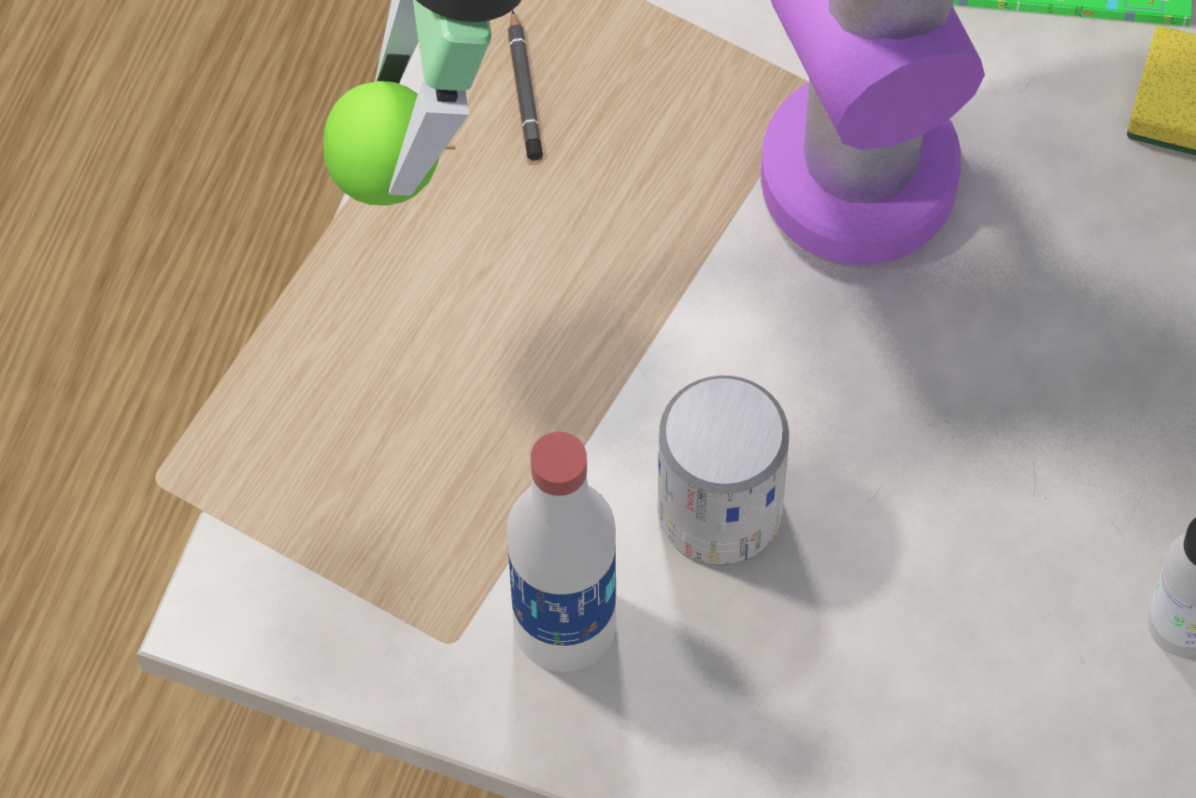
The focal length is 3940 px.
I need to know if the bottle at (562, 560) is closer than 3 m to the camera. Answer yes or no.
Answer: yes
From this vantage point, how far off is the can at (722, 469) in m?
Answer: 2.2 m or so.
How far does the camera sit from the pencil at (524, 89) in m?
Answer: It's roughly 2.4 m from the lens.
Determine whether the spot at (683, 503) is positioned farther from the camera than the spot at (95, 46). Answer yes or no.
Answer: no
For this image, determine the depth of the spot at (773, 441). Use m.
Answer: It's about 2.2 m away.
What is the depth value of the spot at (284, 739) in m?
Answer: It's 3.2 m away.
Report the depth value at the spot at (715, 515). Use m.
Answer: About 2.2 m from the camera.
